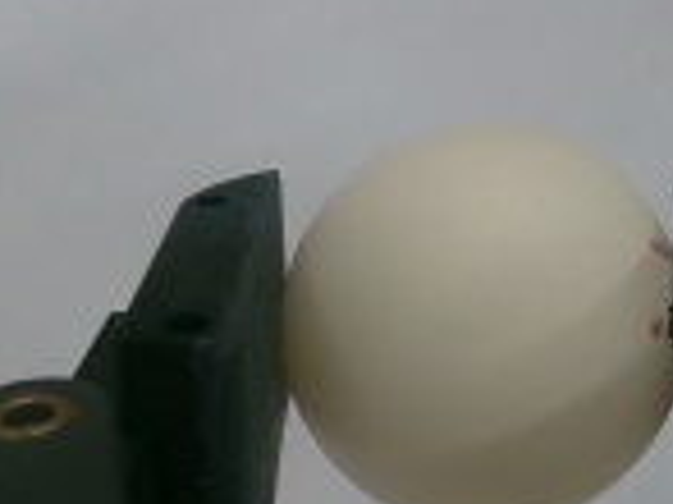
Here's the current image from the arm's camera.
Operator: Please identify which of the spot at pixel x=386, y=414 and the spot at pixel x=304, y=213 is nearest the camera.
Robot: The spot at pixel x=386, y=414.
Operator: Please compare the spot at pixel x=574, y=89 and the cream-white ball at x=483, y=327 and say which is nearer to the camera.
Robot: The cream-white ball at x=483, y=327.
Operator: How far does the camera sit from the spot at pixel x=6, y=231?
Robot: Roughly 0.186 metres.
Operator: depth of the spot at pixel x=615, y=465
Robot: Roughly 0.107 metres.
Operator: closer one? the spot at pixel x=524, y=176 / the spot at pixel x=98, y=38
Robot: The spot at pixel x=524, y=176.
